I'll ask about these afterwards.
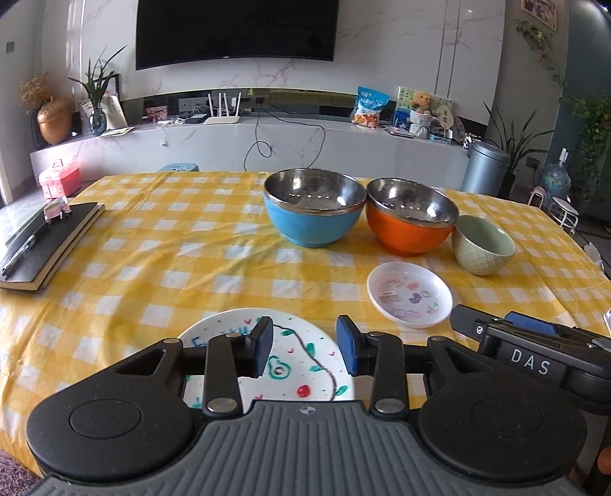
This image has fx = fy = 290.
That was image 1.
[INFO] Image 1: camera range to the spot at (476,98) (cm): 146.6
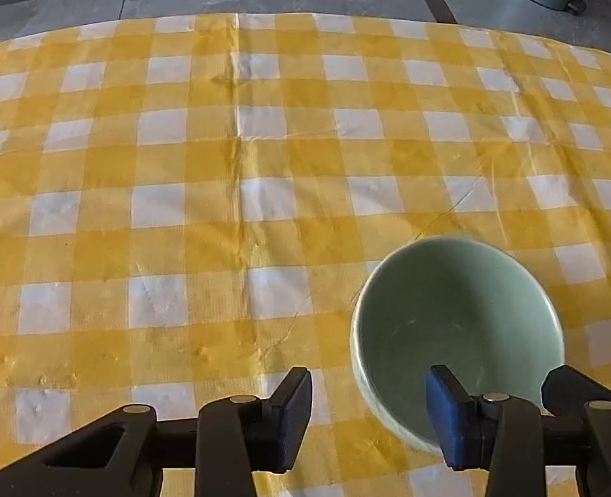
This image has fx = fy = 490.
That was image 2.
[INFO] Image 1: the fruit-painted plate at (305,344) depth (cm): 22.1
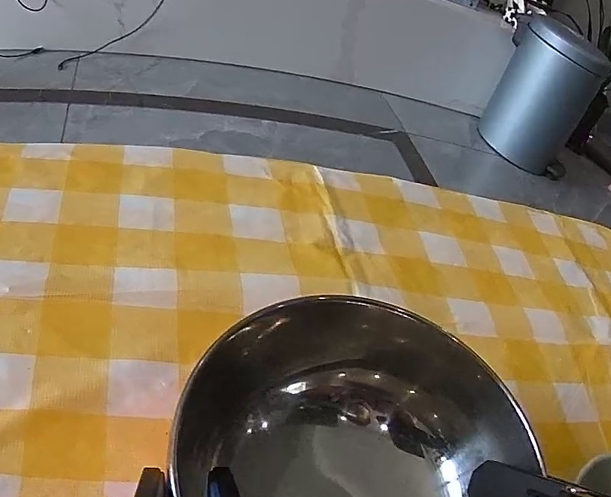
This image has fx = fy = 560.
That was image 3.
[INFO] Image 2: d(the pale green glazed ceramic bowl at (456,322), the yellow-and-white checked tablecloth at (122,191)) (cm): 19.2
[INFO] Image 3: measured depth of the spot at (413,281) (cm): 32.3
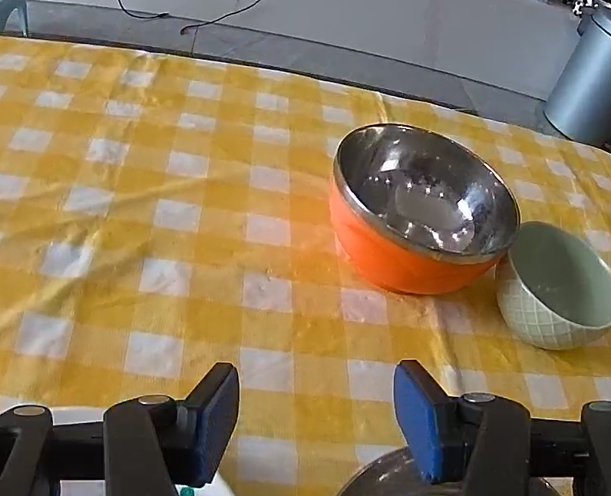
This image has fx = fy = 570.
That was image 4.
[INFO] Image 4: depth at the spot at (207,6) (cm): 142.4
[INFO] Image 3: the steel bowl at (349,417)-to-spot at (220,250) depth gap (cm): 9.6
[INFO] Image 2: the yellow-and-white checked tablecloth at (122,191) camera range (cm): 26.1
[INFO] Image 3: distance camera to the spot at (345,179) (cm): 37.5
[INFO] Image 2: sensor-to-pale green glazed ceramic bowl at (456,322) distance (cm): 22.7
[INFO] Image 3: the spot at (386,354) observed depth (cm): 19.9
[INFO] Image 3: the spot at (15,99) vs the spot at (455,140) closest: spot at (15,99)
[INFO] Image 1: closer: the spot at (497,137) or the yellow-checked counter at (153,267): yellow-checked counter at (153,267)
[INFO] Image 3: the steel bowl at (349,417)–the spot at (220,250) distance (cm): 12.8
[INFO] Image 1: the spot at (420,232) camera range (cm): 30.3
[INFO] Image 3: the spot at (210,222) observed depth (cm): 30.3
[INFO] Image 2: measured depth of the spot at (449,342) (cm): 22.7
